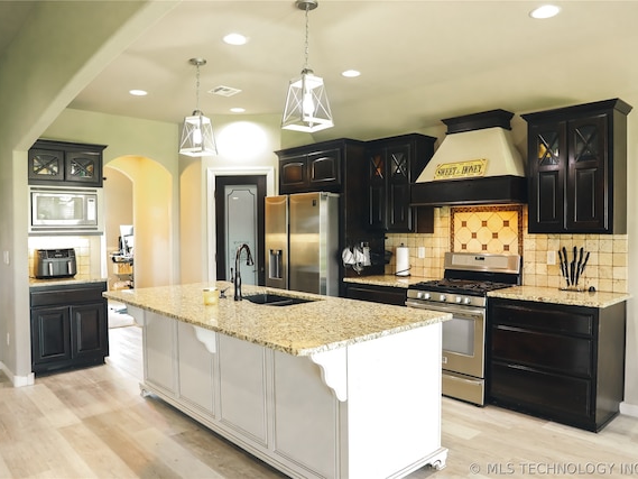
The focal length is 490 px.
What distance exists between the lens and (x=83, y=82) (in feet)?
9.58

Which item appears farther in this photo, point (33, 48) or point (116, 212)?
point (116, 212)

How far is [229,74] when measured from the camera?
14.1 feet

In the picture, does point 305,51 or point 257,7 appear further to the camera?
point 305,51

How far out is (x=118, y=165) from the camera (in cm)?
799

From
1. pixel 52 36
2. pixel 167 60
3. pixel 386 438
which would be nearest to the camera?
pixel 386 438

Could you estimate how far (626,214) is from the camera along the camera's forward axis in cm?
373

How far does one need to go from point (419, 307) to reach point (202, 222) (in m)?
3.00

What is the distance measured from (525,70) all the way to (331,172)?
2086mm

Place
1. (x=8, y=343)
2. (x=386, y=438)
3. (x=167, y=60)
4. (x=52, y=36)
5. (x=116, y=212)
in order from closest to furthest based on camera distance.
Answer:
1. (x=386, y=438)
2. (x=52, y=36)
3. (x=167, y=60)
4. (x=8, y=343)
5. (x=116, y=212)

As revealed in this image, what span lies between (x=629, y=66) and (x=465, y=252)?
2001 millimetres

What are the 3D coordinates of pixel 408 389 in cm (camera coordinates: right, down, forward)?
(49, 82, 269)

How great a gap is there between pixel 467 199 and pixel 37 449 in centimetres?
371

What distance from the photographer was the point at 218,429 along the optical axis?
3.21m

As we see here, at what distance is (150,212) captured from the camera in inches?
293

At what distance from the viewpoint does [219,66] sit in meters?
4.08

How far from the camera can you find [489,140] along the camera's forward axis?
13.9 ft

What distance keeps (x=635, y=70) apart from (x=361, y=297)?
2.95 metres

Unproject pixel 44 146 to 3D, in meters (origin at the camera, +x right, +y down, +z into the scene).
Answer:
(-2.71, -0.92, 4.91)

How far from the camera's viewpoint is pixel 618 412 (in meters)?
3.70

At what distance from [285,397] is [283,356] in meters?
0.23

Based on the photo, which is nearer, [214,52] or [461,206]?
[214,52]

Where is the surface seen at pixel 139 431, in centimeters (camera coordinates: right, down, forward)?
(-124, 133, 343)
